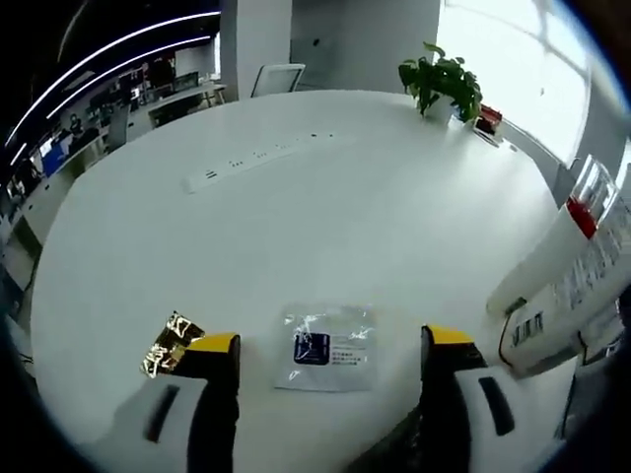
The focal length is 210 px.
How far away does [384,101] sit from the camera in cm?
76.7

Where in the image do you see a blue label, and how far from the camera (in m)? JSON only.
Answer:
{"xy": [323, 354], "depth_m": 0.121}

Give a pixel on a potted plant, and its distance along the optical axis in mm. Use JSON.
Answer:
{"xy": [441, 83], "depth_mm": 490}

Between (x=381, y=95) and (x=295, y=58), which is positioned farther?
(x=295, y=58)

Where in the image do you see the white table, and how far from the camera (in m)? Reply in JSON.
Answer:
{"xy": [326, 217], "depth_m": 0.210}

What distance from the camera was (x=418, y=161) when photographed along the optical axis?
0.327 meters

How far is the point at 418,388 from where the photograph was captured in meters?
0.101

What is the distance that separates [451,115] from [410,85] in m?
0.205

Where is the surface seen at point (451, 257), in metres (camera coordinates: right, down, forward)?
(0.134, 0.022, 0.181)

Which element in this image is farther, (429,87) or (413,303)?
(429,87)

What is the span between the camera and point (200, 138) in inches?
14.77

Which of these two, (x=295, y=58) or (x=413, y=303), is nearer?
(x=413, y=303)

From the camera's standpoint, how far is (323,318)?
0.456 feet

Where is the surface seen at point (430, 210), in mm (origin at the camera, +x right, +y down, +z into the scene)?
(137, -31, 229)

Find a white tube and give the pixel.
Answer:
(552, 296)

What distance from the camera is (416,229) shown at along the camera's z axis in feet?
0.673

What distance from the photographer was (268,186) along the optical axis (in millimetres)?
243

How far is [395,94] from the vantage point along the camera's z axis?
3.622 feet

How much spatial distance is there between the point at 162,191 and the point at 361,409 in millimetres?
342

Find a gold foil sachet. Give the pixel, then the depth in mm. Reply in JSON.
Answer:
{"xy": [168, 342], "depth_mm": 109}

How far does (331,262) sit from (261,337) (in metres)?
0.083

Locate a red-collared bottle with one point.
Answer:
[589, 202]

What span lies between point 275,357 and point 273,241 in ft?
0.330
